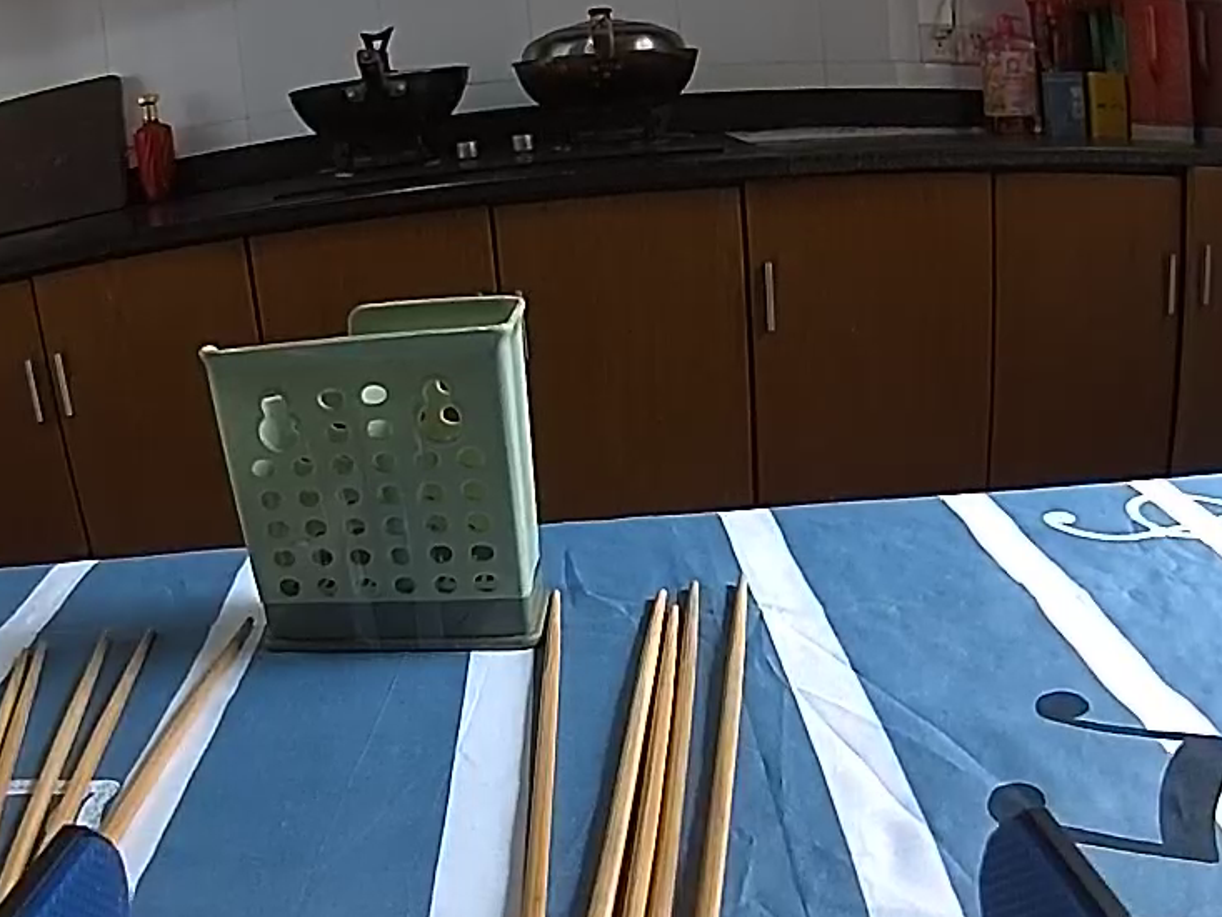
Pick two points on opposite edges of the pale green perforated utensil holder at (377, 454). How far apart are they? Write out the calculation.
True span ≈ 12.7 cm
Edge pixels: (235, 490), (533, 468)
Span in pixels = √((533 − 235)² + (490 − 468)²) = 299 px
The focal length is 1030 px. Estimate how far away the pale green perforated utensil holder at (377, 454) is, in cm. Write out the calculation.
Depth = focal length × true span / span in pixels = 1030 × 12.7 / 299 = 43.7 cm
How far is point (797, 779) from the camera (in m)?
0.338
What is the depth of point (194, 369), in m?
1.518
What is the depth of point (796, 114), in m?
1.888
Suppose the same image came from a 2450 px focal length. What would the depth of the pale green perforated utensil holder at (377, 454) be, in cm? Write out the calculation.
Depth = focal length × true span / span in pixels = 2450 × 12.7 / 299 = 104.1 cm
